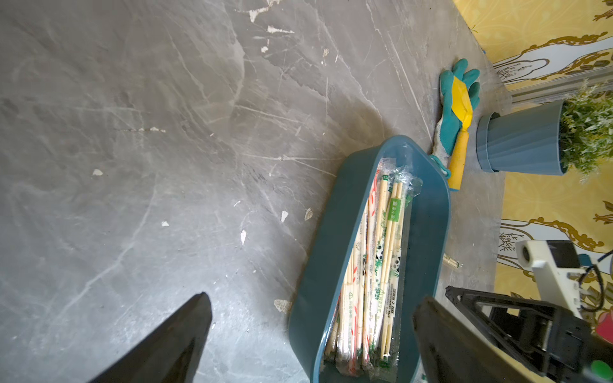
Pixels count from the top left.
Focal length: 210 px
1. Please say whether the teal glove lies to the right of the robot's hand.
yes
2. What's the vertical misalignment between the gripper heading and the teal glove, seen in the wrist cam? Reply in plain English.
About 1.0cm up.
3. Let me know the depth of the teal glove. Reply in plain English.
37.6cm or so.
